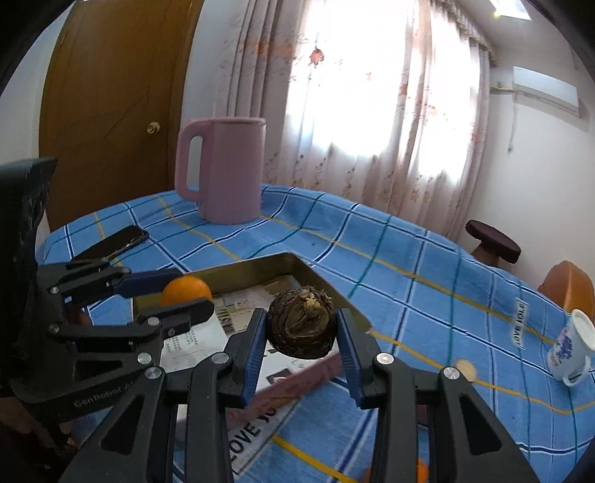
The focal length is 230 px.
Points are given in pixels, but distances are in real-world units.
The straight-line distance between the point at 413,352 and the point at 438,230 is 202.0cm.
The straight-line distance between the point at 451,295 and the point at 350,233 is 21.6cm.
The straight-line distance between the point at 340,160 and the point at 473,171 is 158.2cm.
